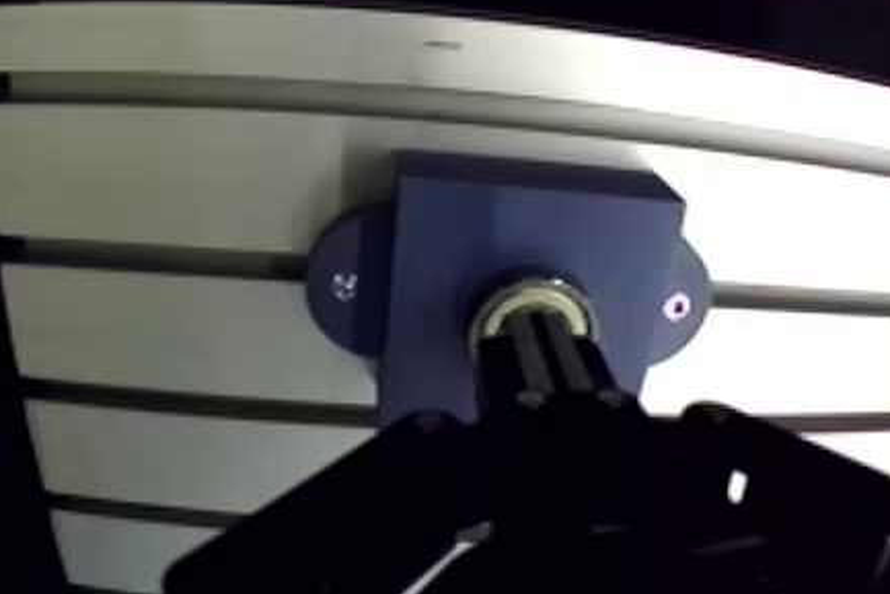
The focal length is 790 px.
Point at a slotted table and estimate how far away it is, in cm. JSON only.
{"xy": [186, 163], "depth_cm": 21.1}
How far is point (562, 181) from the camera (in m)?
0.199
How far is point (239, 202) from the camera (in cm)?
21.6
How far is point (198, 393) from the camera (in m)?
0.250
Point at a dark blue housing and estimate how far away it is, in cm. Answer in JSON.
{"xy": [525, 214], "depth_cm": 19.4}
